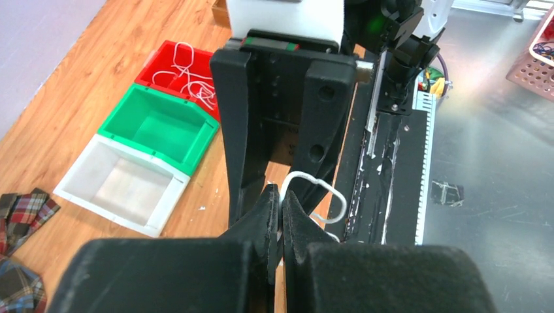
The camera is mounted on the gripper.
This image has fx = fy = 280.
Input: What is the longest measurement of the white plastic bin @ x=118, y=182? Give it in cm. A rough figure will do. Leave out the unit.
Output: 19
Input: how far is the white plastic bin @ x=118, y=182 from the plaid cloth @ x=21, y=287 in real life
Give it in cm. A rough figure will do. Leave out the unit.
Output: 22
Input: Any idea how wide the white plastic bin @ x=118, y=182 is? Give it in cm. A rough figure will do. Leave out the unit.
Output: 12
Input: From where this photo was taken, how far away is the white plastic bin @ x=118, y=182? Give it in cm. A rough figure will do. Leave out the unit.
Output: 55
